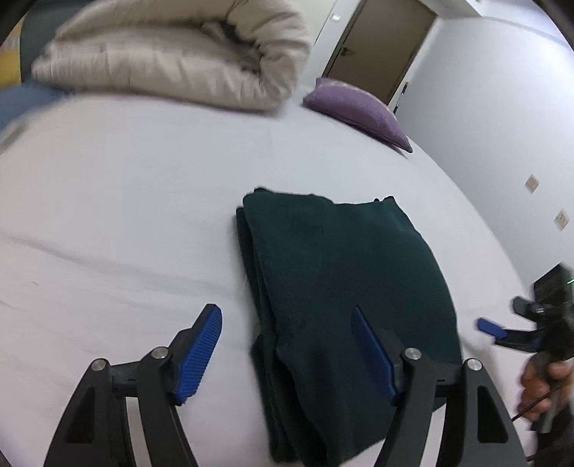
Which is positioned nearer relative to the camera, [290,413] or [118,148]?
[290,413]

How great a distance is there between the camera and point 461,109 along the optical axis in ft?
4.46

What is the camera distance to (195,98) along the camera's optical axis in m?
0.42

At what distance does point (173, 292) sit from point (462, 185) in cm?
193.6

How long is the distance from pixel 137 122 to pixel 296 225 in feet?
1.13

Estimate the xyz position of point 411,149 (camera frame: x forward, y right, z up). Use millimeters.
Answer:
(721, 454, 310)

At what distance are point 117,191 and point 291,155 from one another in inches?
11.16

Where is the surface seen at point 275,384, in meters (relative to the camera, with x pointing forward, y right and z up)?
(0.128, -0.007, -0.098)

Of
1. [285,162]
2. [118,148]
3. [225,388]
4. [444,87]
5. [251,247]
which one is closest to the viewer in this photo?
[225,388]

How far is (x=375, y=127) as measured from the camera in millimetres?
699

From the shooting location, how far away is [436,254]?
1.146 ft

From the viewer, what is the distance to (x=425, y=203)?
495 millimetres

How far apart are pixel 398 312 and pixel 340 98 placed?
2.395 ft

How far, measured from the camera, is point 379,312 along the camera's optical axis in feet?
0.58

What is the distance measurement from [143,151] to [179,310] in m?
0.23

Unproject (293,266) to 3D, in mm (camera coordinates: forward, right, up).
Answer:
(181, 5, -26)

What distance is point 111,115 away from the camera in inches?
12.00

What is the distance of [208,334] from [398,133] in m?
0.85

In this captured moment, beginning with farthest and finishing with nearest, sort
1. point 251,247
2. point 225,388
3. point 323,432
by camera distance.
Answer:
point 251,247
point 225,388
point 323,432

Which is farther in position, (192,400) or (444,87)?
(444,87)

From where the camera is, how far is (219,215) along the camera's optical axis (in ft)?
0.76

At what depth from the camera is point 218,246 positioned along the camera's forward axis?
0.677 feet

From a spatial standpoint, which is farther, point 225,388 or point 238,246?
point 238,246
